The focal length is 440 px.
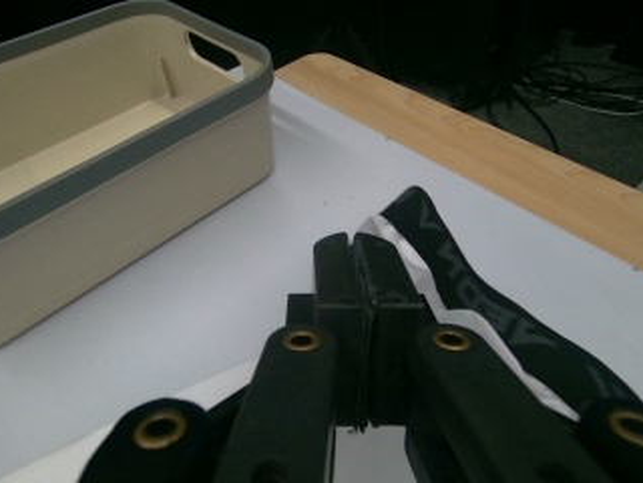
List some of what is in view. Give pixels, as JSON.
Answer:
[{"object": "lettered black band", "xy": [461, 278]}]

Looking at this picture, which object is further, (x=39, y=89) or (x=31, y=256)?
(x=39, y=89)

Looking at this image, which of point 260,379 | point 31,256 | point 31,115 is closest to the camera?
point 260,379

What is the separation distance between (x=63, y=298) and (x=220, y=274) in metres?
0.10

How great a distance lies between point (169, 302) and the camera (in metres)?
0.27

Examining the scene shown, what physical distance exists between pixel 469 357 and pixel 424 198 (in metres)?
0.25

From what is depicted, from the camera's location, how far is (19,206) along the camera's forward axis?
0.686ft

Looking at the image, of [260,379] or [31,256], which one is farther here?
[31,256]

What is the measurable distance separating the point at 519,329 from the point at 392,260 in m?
0.17

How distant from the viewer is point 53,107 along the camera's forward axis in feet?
1.20

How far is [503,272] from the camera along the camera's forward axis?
27.4 cm

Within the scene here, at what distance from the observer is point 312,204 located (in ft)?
1.06

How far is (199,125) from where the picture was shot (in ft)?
0.85

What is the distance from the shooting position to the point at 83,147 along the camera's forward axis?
0.38 metres

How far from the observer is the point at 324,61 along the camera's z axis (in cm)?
50.6

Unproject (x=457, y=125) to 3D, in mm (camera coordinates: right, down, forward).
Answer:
(127, -108, 410)

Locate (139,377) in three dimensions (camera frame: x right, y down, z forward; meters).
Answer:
(-0.101, 0.075, 0.239)

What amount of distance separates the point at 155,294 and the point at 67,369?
0.06 meters
